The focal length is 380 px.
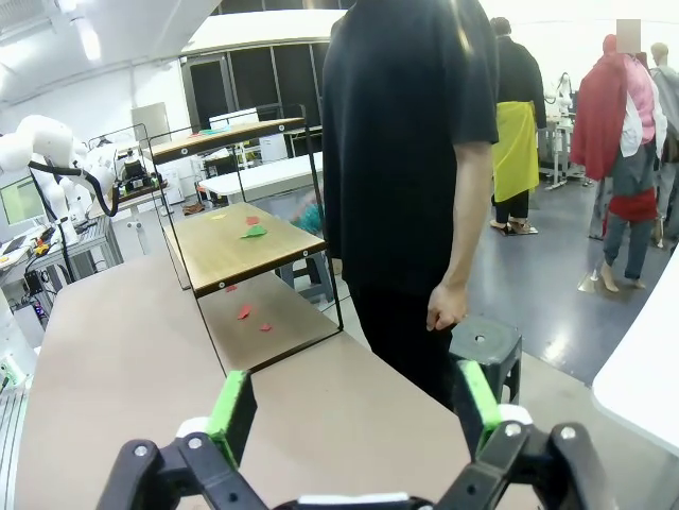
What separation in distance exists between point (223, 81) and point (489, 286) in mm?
5513

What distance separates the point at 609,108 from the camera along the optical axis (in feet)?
4.985

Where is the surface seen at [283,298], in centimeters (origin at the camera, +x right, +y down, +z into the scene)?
(-11.3, 6.9, 76.2)

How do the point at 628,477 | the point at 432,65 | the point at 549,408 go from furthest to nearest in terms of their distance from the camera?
the point at 549,408
the point at 628,477
the point at 432,65

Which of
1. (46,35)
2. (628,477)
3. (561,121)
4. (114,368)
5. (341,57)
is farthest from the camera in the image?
(561,121)

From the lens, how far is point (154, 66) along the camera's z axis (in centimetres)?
495.4

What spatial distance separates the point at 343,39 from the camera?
669 millimetres

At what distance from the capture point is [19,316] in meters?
1.903

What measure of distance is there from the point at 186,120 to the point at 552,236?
5516mm

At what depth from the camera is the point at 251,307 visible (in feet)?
2.448

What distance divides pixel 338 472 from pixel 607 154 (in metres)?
2.083

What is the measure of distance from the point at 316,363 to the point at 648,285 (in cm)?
228.5

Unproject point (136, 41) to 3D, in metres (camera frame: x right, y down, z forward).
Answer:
(-2.572, -2.800, 3.761)

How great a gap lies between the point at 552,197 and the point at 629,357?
357.8cm

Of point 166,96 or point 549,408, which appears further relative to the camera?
point 166,96

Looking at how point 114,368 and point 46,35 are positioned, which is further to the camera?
point 46,35

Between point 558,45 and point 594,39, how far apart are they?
573mm

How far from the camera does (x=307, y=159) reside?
2434 mm

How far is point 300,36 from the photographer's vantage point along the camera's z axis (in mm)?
5966

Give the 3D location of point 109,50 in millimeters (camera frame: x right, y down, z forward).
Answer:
(-2896, -2682, 3645)

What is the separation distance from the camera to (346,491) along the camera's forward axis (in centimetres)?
35.2

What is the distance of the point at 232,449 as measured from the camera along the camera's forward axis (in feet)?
0.354
